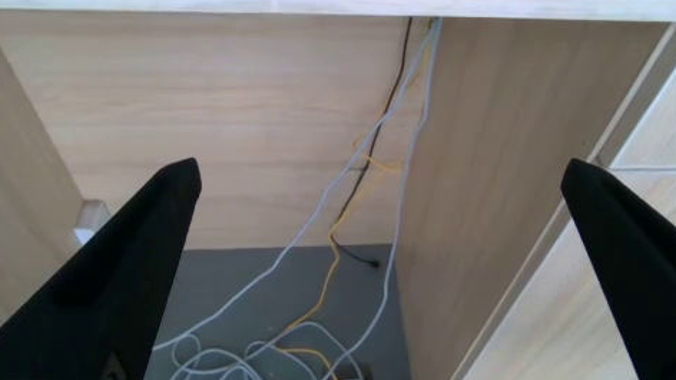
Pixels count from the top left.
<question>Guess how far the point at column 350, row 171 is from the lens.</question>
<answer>107.1 cm</answer>
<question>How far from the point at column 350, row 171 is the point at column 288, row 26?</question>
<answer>36.1 cm</answer>
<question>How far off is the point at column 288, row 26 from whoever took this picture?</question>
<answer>82.3 cm</answer>
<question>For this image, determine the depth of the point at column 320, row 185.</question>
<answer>110.8 cm</answer>
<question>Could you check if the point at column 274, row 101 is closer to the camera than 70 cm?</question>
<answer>nope</answer>
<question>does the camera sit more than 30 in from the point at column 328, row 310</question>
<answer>yep</answer>
